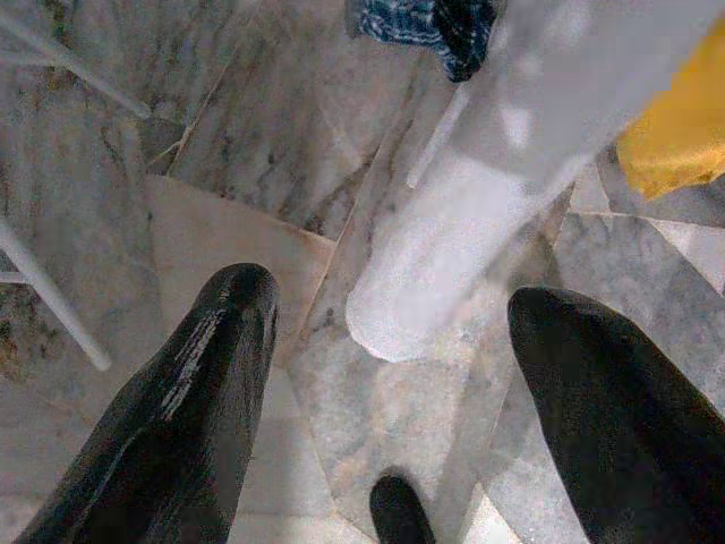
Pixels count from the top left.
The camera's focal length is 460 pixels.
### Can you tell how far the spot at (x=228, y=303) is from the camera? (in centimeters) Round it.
The depth is 8 cm.

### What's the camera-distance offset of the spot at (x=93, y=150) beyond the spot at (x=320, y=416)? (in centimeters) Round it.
11 cm behind.

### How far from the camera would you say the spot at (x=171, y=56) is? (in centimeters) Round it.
It's 79 cm away.

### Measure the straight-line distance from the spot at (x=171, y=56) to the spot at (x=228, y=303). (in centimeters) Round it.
Close to 86 cm.

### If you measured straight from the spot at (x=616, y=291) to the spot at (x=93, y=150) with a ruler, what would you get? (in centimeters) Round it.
roughly 85 cm

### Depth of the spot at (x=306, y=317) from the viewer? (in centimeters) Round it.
68 cm.

